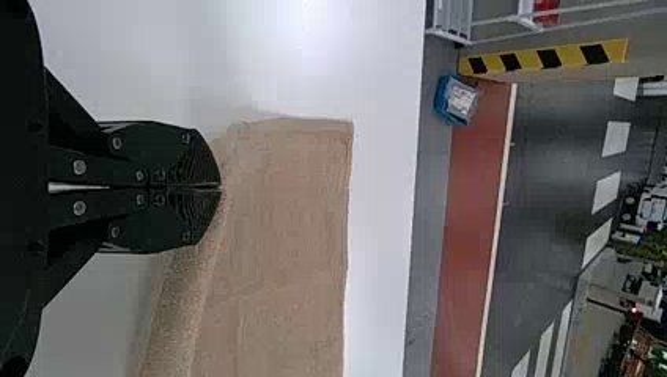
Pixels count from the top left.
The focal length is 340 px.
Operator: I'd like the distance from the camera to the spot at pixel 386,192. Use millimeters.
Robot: 520 mm.
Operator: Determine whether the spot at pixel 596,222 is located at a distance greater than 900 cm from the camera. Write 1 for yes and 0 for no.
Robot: 0
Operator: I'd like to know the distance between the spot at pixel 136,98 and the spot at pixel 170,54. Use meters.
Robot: 0.051 m.
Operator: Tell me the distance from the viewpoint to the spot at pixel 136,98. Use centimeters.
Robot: 29.3 cm.
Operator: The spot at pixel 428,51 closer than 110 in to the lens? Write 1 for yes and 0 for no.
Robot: 1
